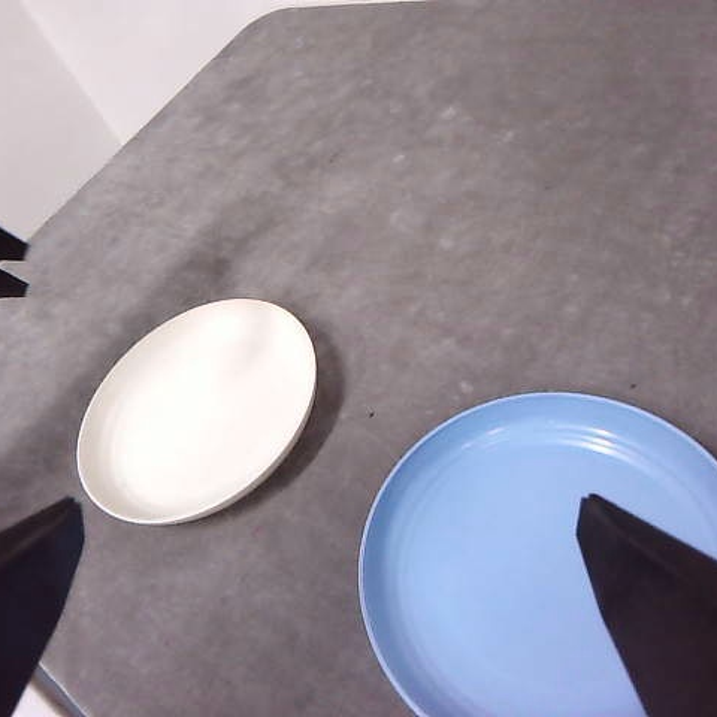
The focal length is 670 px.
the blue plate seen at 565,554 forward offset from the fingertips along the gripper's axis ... 19.5 cm
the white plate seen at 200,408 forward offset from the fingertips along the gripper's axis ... 37.4 cm
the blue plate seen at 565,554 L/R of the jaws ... right
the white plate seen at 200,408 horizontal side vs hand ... left
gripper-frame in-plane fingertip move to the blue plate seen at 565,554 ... 12.5 cm to the right, 15.8 cm down
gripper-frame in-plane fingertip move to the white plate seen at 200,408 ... 10.2 cm to the left, 15.7 cm down
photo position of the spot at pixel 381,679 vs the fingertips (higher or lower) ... lower
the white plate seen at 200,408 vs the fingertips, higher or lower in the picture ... higher
